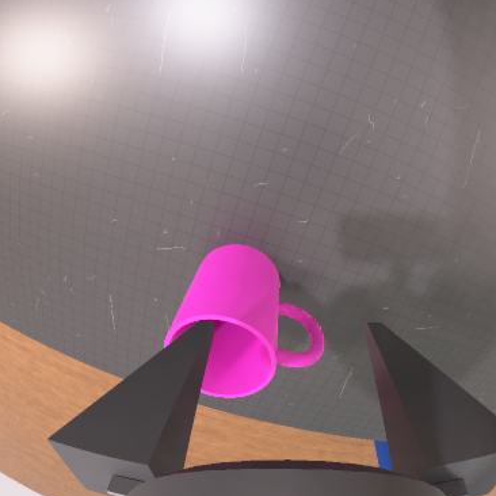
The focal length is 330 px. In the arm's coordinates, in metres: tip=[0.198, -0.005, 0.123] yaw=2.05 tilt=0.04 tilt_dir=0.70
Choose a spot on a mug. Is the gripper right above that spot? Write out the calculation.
Mug: pixel (248, 304)
Where the gripper would land: (288, 216)
Error right in the image: about -0.025 m
Error up in the image: about -0.028 m
Image right, in the arm's axes = (cos(yaw), sin(yaw)) = (cos(2.05), sin(2.05)) = (-0.461, 0.887)
Image up, in the arm's axes = (-sin(yaw), cos(yaw)) = (-0.887, -0.461)
Move = error right * image right + error up * image up = -0.025 * (-0.461, 0.887) + (-0.028) * (-0.887, -0.461) = (0.036, -0.009) m
Target = tip + move = (0.198, -0.005) + (0.036, -0.009) = (0.234, -0.014) m
Distance to move = sqrt(0.036^2 + (-0.009)^2) = 0.037 m
Lined up (within 0.02 m)? 0.037 >= 0.02, so no
